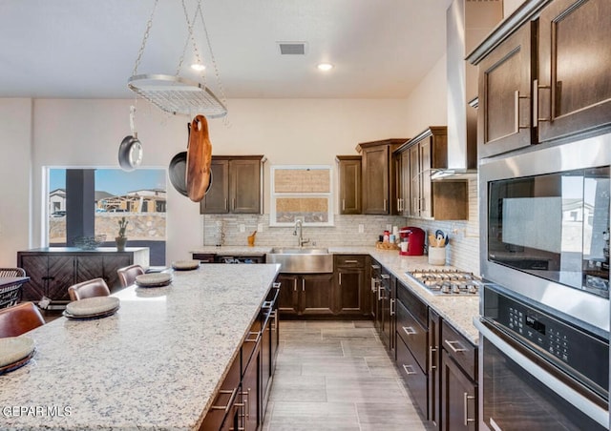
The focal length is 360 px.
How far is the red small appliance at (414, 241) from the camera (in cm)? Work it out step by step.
Opposite edges: (412, 226), (412, 256)
Real span ≈ 34.7 cm
Apparent span = 256 - 226 = 30 px
Depth = focal length * real span / apparent span = 360 * 34.7 / 30 = 416.4 cm
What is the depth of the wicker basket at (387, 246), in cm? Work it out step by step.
Opposite edges: (375, 245), (399, 247)
Real span ≈ 31.1 cm
Apparent span = sqrt((399 - 375)^2 + (247 - 245)^2) = 24 px
Depth = focal length * real span / apparent span = 360 * 31.1 / 24 = 466.5 cm
